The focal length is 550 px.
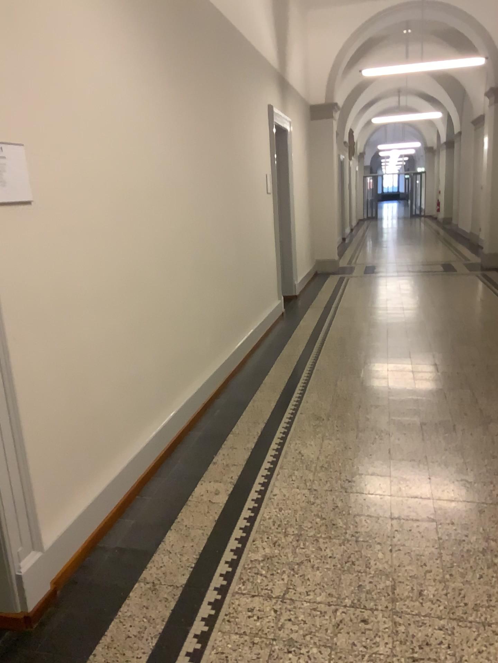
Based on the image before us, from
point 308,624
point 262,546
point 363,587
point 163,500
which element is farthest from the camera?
point 163,500

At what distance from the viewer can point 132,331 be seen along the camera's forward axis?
117 inches

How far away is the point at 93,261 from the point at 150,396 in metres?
0.99

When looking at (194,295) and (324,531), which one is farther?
(194,295)

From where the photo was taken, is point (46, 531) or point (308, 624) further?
point (46, 531)

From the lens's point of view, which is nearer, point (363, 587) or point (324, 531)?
point (363, 587)

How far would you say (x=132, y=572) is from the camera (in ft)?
7.46

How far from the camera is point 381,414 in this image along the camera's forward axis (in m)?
3.76

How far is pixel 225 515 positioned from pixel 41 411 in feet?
3.42

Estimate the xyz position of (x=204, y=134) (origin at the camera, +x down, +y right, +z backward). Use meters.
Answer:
(-1.46, -0.33, -4.22)

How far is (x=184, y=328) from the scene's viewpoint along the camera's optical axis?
12.3ft

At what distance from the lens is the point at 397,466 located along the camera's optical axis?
304 cm

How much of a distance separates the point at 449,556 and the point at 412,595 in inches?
11.6

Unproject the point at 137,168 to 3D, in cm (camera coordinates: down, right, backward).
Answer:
(-86, -61, -302)

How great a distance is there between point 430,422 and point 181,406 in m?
1.64

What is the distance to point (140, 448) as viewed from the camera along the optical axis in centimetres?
305

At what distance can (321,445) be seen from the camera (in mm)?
3352

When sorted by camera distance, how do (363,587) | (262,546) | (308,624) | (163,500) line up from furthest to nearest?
(163,500) > (262,546) > (363,587) > (308,624)

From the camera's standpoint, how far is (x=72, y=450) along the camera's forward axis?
7.91ft

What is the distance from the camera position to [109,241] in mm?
2717

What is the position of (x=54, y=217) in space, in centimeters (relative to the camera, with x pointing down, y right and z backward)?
(-44, -80, -227)

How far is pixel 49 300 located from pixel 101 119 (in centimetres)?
99

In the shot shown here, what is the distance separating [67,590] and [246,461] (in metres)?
1.25
